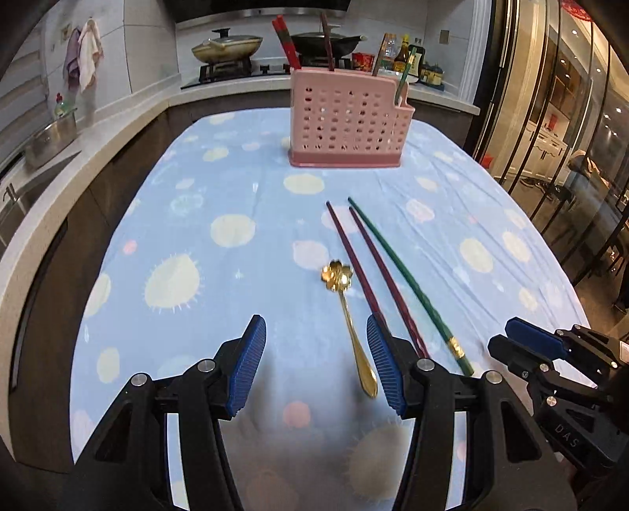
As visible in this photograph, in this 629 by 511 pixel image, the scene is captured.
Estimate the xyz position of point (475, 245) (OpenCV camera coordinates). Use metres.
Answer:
(0.204, -0.013, 0.259)

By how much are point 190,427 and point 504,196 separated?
0.54 meters

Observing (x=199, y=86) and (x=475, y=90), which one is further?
(x=475, y=90)

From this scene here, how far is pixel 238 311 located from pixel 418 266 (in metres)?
0.18

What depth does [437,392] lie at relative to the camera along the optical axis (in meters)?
0.06

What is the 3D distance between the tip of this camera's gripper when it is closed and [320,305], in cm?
6.7

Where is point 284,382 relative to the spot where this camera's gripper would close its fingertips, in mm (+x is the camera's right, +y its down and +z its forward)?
(-21, 56, 23)

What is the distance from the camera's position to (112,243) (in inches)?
8.80

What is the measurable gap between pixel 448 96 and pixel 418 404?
1198 millimetres

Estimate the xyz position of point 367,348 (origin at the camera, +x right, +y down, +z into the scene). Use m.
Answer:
(0.041, 0.072, 0.174)

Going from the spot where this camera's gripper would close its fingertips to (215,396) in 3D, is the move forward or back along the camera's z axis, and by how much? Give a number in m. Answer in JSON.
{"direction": "back", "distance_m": 0.066}

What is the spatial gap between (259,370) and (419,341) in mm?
128

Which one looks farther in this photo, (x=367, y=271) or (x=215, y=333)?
(x=367, y=271)

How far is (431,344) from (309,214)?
0.610 ft

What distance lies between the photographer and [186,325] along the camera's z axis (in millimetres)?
174

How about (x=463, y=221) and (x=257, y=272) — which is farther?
(x=463, y=221)

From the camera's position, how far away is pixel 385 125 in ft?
1.00

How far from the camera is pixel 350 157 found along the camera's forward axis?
0.34 metres

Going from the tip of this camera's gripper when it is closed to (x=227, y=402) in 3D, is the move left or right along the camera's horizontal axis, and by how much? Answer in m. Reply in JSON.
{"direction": "left", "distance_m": 0.027}

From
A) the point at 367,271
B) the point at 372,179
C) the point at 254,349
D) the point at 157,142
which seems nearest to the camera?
the point at 254,349

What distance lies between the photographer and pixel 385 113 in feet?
0.95

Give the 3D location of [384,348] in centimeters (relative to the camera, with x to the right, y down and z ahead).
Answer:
(3.0, 4.0, 9.5)

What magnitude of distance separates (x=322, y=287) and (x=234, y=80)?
0.84 metres

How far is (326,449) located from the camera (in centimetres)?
12.2

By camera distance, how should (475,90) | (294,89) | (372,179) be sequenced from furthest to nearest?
(475,90)
(372,179)
(294,89)

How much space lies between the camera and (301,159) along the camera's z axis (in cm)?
33.5

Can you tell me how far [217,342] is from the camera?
0.552ft
